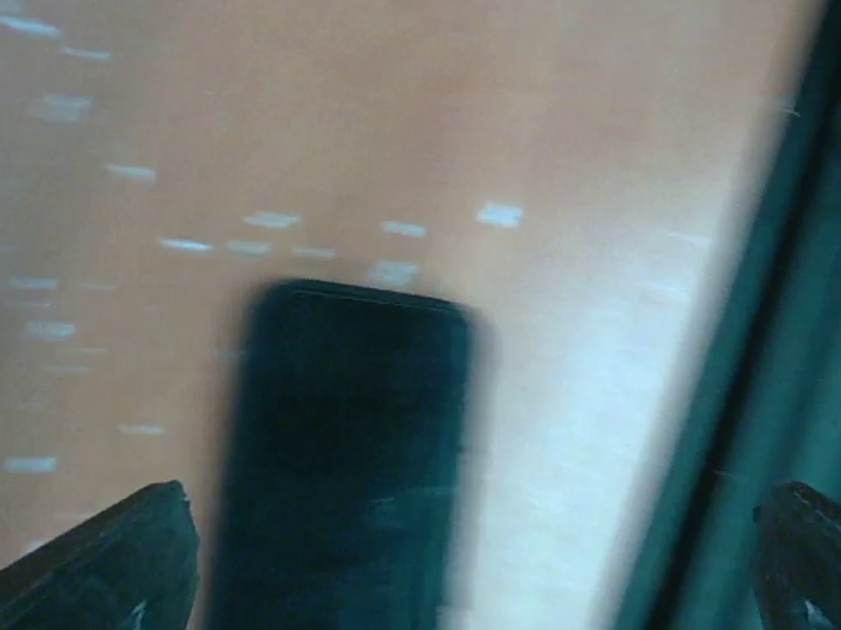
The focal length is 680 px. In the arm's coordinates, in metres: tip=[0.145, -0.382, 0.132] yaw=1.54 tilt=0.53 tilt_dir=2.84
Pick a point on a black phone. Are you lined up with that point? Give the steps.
Black phone: at (341, 473)
Where the gripper would land: (416, 417)
Offset right in the image ≈ -0.023 m
Offset up in the image ≈ -0.017 m
Image right, in the arm's axes = (cos(yaw), sin(yaw)) = (cos(1.54), sin(1.54)) = (0.031, 1.000)
Image up, in the arm's axes = (-sin(yaw), cos(yaw)) = (-1.000, 0.031)
Move = offset right · image right + offset up · image up = -0.023 · (0.031, 1.000) + (-0.017) · (-1.000, 0.031) = (0.016, -0.024) m
New position = tip + move = (0.145, -0.382) + (0.016, -0.024) = (0.161, -0.406) m
Length of the move = √(0.016² + (-0.024)²) = 0.029 m
Lined up (within 0.02 m)? 0.029 ≥ 0.02, so no
